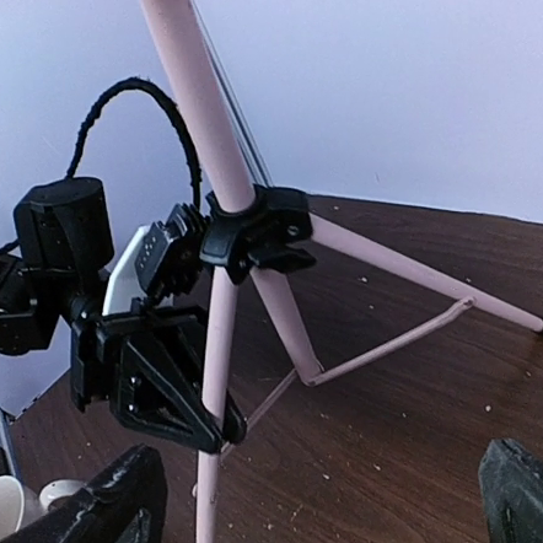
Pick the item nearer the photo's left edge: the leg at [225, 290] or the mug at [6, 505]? The mug.
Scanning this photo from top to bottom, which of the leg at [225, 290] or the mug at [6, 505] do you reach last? The mug.
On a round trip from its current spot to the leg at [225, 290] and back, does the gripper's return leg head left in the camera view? No.
